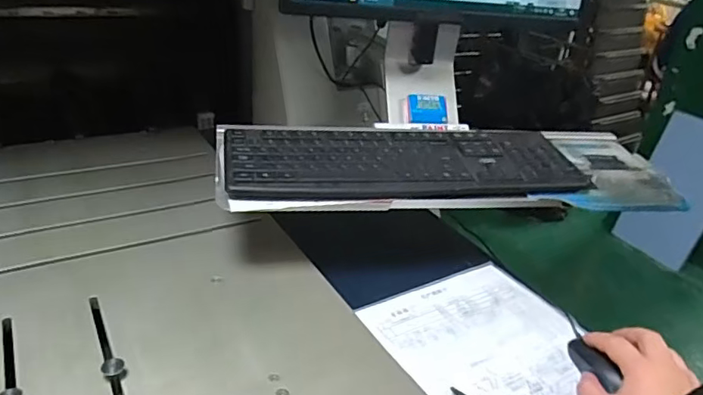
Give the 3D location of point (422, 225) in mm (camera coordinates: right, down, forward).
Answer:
(101, 39, 774)

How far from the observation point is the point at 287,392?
0.477 metres

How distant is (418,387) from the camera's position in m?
0.503

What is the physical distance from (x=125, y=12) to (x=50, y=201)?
595 mm

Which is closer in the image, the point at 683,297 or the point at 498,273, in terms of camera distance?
the point at 498,273

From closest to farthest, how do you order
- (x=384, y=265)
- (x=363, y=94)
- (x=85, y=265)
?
(x=85, y=265) < (x=384, y=265) < (x=363, y=94)

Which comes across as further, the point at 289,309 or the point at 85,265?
the point at 85,265

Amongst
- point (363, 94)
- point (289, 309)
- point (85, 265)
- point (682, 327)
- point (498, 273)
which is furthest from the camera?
point (682, 327)

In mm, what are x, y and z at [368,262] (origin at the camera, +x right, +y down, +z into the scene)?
(25, 93, 779)

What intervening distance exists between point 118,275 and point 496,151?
49.0cm

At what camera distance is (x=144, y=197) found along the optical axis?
79.7 centimetres

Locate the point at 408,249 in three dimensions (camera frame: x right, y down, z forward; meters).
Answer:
(0.082, 0.075, 0.780)

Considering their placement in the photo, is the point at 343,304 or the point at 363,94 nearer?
the point at 343,304

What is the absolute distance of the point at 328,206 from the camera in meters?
0.607

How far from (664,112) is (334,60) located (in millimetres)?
1986

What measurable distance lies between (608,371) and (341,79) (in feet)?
2.233

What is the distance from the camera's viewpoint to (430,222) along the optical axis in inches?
30.43

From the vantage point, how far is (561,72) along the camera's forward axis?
2.653 m

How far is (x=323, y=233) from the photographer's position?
2.510 feet

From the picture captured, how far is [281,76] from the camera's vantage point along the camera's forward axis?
3.044 feet

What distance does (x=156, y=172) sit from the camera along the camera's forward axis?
2.796ft

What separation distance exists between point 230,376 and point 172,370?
5.3 cm

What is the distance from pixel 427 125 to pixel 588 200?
0.244 metres
